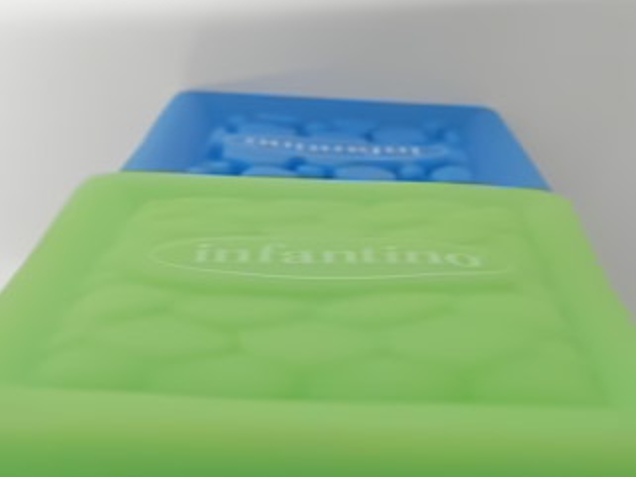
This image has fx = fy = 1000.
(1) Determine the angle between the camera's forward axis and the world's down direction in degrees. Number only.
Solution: 19
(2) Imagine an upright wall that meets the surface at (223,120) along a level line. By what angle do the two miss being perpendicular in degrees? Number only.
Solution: 86
